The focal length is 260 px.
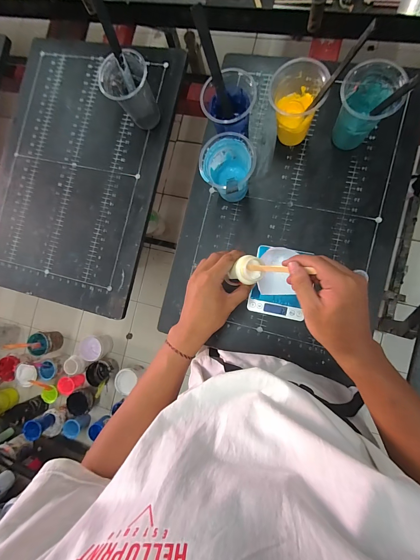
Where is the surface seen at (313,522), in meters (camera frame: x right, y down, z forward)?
(0.073, 0.170, 0.185)

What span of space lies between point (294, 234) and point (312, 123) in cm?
21.2

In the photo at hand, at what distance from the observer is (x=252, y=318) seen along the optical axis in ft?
1.675

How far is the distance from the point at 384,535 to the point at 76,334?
5.037 ft

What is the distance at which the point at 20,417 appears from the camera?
1340mm

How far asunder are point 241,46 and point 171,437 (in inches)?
65.11

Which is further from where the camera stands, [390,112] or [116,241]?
[116,241]

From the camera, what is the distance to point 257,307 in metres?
0.502

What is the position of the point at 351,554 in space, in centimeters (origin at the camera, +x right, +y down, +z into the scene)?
(9.0, 17.4, 16.7)

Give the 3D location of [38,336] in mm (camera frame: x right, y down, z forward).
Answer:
(-903, 300, 1390)

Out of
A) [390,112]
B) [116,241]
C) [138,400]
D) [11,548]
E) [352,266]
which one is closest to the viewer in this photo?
[11,548]

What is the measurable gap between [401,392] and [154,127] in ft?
2.019

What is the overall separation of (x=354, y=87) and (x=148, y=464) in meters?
0.594

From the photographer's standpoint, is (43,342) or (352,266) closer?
(352,266)

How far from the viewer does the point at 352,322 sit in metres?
0.282

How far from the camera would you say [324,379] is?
436 mm

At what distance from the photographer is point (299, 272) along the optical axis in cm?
30.7

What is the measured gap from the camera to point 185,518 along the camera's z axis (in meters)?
0.187

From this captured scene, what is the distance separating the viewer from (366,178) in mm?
489

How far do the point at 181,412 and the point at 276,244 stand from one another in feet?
1.105

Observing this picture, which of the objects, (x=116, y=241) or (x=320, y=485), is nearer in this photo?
(x=320, y=485)

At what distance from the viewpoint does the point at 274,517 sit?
0.630 ft

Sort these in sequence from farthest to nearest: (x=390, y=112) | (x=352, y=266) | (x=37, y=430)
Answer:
(x=37, y=430) > (x=352, y=266) > (x=390, y=112)
